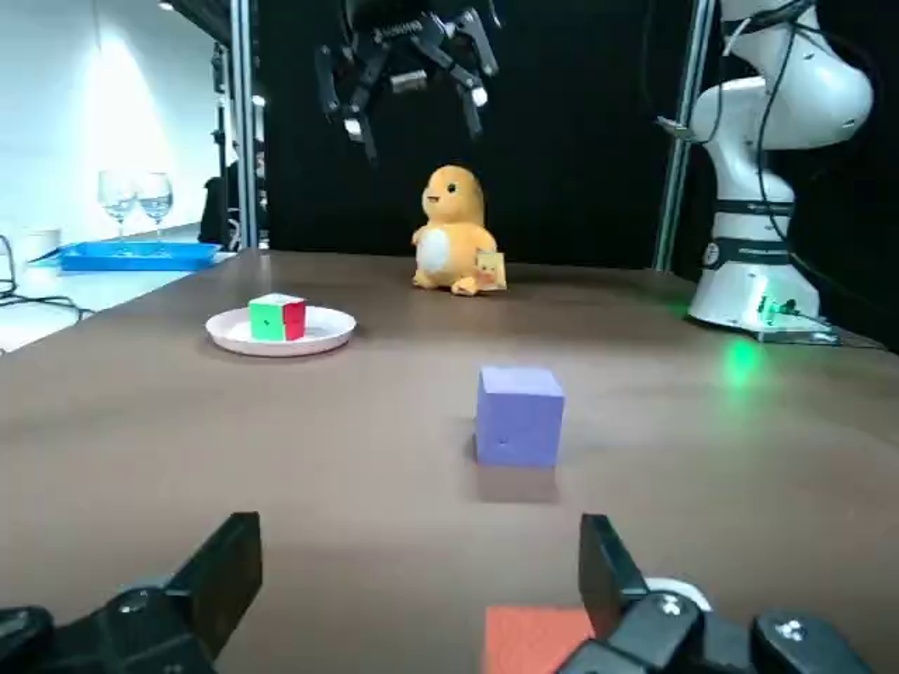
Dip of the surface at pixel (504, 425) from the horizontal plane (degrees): 87
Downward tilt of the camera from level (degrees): 16
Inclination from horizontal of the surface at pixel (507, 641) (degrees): 3
